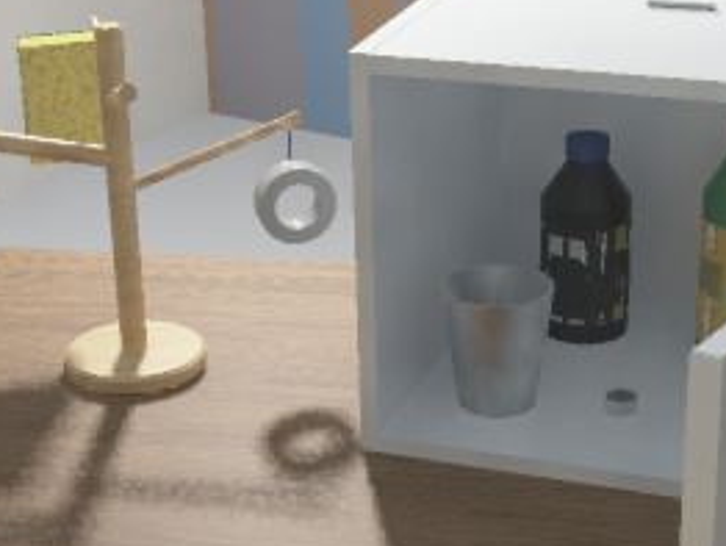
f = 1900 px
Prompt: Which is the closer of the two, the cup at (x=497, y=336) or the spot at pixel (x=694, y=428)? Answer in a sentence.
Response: The nearer to the camera, of the cup at (x=497, y=336) and the spot at pixel (x=694, y=428), is the spot at pixel (x=694, y=428).

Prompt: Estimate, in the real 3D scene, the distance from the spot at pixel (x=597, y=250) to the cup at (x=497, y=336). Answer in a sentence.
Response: The Euclidean distance from the spot at pixel (x=597, y=250) to the cup at (x=497, y=336) measures 0.5 ft.

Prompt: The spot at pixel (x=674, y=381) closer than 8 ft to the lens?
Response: Yes

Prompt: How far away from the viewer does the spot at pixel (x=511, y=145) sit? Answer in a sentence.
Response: The camera sees the spot at pixel (x=511, y=145) at a depth of 4.5 ft.

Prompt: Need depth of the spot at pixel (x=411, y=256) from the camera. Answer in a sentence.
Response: From where the picture was taken, the spot at pixel (x=411, y=256) is about 4.0 ft away.

